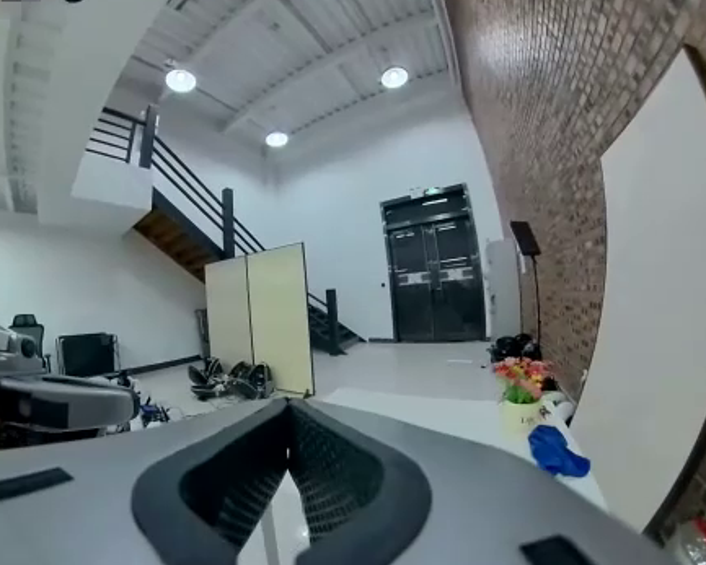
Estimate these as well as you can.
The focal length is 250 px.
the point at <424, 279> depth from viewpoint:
5464 mm
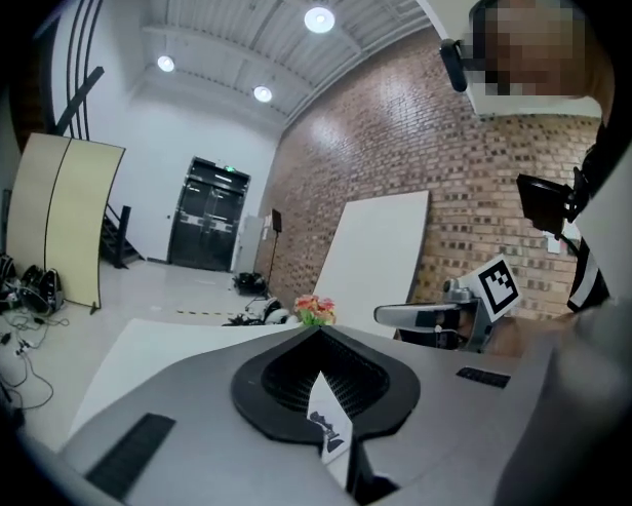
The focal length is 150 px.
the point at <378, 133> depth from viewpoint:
1509 mm
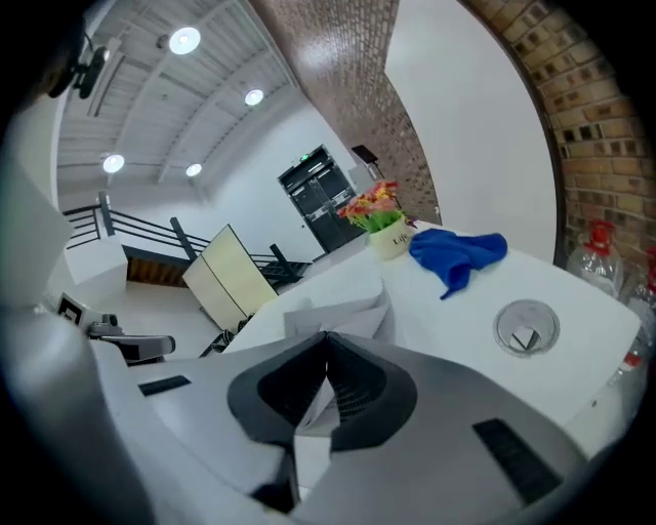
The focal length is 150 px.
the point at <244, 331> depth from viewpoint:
528 mm
